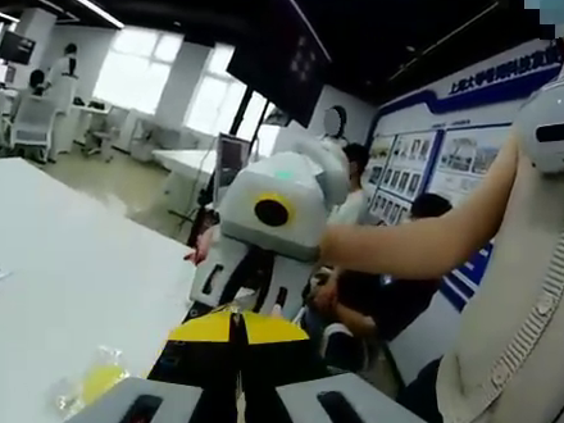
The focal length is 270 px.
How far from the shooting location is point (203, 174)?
2037 millimetres

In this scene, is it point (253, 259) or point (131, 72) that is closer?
point (253, 259)

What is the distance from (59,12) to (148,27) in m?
2.442

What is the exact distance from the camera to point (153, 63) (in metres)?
4.224

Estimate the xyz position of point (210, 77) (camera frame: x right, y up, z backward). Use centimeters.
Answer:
(-124.6, 244.6, -441.2)

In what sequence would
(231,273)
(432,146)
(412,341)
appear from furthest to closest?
(432,146) → (412,341) → (231,273)

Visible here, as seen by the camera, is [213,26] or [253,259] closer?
[253,259]

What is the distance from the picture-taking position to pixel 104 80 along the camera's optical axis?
13.553 feet

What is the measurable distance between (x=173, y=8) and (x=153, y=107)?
1919 millimetres

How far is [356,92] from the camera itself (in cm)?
437.5

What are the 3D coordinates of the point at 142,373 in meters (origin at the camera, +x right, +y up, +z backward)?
(-0.192, -0.249, -0.313)

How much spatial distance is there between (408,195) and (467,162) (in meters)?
0.877

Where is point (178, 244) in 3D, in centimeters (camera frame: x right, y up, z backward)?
(-30.1, -10.1, -75.8)

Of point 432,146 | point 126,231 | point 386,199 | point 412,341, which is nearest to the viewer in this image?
point 126,231

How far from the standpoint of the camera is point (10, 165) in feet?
1.963

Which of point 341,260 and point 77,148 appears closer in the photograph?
point 341,260

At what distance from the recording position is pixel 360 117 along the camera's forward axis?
4.472 meters

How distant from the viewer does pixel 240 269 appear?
0.659 ft

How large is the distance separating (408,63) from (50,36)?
743.2 centimetres

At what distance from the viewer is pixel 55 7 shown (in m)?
2.905

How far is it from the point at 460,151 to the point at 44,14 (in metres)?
7.578

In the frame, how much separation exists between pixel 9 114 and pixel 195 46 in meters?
3.632

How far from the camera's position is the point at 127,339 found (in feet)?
1.174
